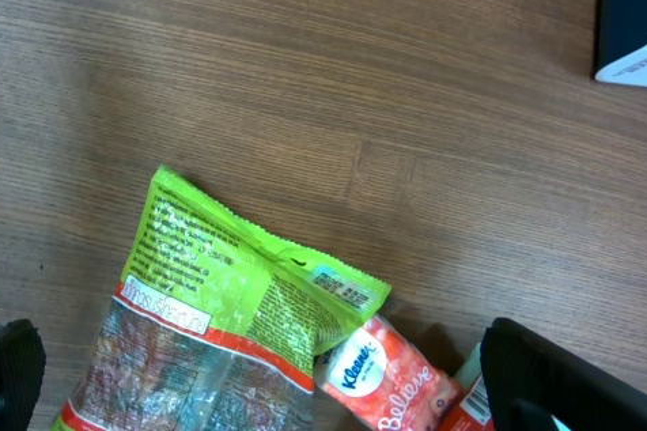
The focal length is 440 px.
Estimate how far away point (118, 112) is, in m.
0.26
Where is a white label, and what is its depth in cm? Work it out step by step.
Position in the image: (159, 303)
Edge pixels: (124, 285), (205, 327)
Apparent span = sqrt((205 - 124)^2 + (327 - 285)^2) = 91 px
True span ≈ 4.7 cm
Distance = focal length * true span / apparent span = 440 * 4.7 / 91 = 22.7 cm
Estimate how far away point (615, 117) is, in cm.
30.6
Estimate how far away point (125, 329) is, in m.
0.23
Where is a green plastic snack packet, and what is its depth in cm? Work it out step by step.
Position in the image: (238, 302)
Edge pixels: (113, 300), (310, 404)
Apparent span = sqrt((310 - 113)^2 + (404 - 300)^2) = 223 px
True span ≈ 11.4 cm
Distance = focal length * true span / apparent span = 440 * 11.4 / 223 = 22.5 cm
